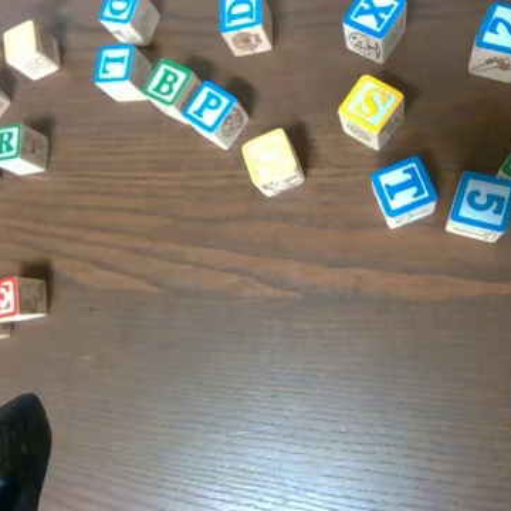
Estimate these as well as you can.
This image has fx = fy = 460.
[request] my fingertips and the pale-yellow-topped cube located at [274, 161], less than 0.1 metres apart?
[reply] No.
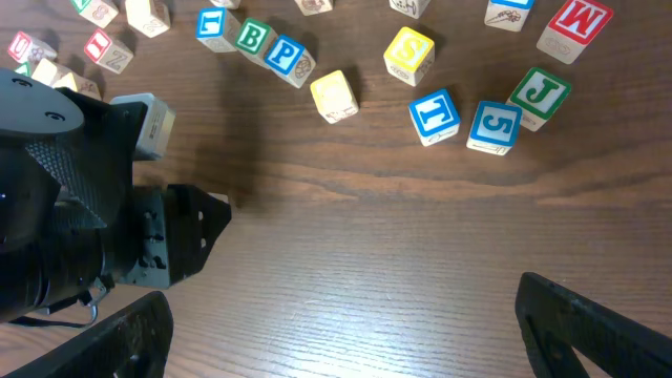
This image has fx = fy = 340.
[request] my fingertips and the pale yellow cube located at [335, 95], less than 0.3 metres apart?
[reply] Yes.
